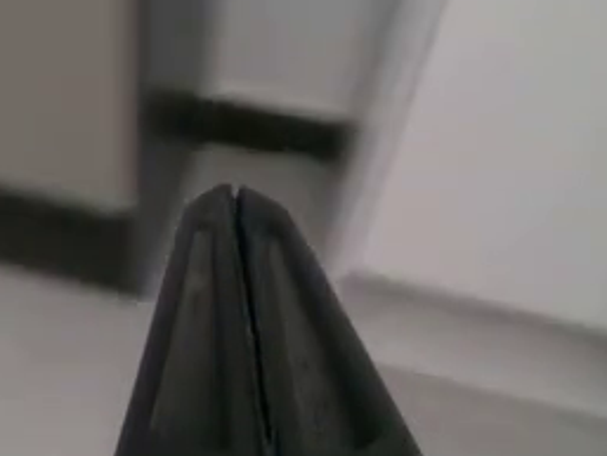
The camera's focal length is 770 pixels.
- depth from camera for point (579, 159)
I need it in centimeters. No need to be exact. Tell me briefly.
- Maybe 53 cm.
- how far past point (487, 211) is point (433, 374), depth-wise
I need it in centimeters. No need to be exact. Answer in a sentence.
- I'd say 17 cm.
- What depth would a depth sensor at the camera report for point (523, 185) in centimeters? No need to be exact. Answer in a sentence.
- Its depth is about 55 cm.
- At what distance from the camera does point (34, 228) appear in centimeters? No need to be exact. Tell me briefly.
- Roughly 73 cm.
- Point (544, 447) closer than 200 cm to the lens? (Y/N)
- Y.
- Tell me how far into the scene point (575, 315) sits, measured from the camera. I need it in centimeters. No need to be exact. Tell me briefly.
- Somewhere near 65 cm.
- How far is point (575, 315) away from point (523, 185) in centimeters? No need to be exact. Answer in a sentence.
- It comes to 15 cm.
